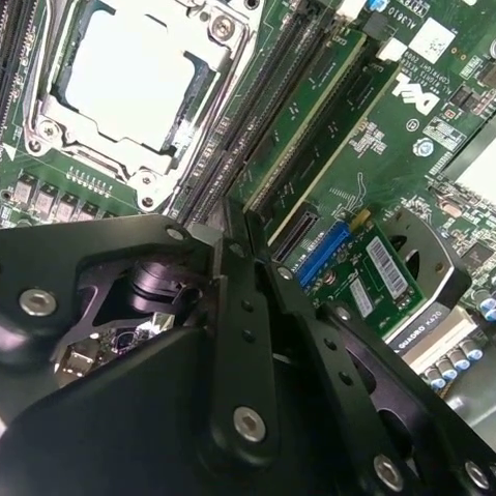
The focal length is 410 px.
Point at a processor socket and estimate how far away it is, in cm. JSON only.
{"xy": [142, 77], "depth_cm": 16.0}
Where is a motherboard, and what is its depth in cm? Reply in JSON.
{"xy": [133, 139], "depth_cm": 17.4}
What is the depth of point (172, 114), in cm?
16.8
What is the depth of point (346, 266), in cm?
17.7
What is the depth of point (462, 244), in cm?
19.9
